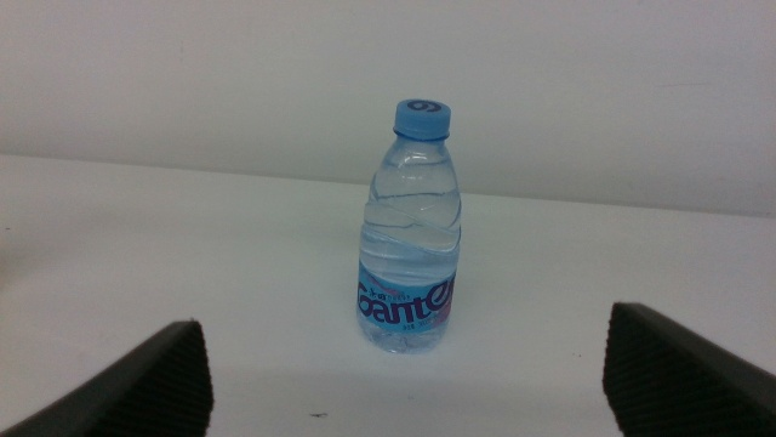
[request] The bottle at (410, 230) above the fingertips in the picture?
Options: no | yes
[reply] yes
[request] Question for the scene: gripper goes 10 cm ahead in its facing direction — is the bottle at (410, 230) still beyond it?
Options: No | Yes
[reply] Yes
